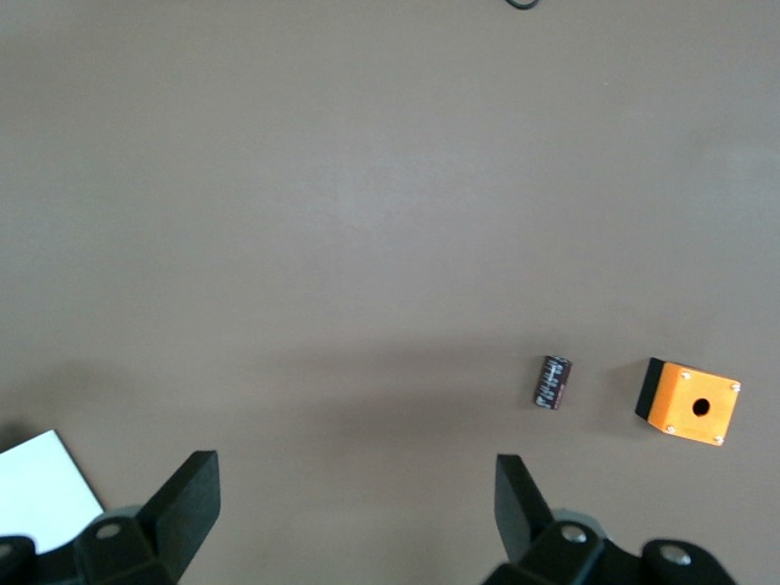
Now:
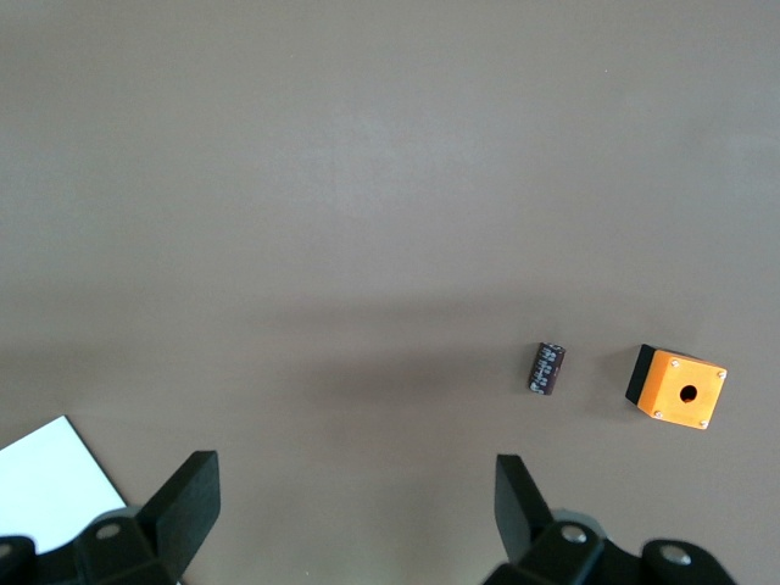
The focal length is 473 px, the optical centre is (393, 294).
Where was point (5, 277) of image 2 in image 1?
[0, 286]
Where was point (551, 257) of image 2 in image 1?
[555, 267]
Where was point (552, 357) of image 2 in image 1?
[559, 370]
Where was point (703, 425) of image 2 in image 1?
[718, 441]
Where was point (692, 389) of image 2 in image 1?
[705, 402]
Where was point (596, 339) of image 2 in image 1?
[603, 351]
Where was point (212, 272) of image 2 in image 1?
[211, 281]
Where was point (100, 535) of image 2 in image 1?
on the gripper
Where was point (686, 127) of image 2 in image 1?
[688, 137]
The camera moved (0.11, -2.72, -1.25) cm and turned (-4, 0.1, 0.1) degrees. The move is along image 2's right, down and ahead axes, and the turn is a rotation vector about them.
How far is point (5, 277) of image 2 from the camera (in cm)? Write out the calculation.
In image 1: (0, 286)
Lens distortion: small
With the camera's turn undone = (0, 286) rotated by (4, -0.1, -0.1) degrees = (-3, 254)
Disparity in y = 254 - 277 = -23 px
Pixels from centre = 254 - 294 = -40 px
Depth = (focal length * move down - pixels from centre * move ahead) / disparity = (473 * (-2.72) - (-40) * (-1.25)) / (-23) = (-1286.56 - 50) / (-23) = -1336.56 / (-23) = 58.1 cm
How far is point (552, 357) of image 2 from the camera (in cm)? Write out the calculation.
In image 1: (559, 370)
Lens distortion: small
With the camera's turn undone = (559, 370) rotated by (4, -0.1, -0.1) degrees = (557, 336)
Disparity in y = 336 - 357 = -21 px
Pixels from centre = 336 - 294 = 42 px
Depth = (focal length * move down - pixels from centre * move ahead) / disparity = (473 * (-2.72) - 42 * (-1.25)) / (-21) = (-1286.56 - (-52.5)) / (-21) = -1234.06 / (-21) = 58.8 cm
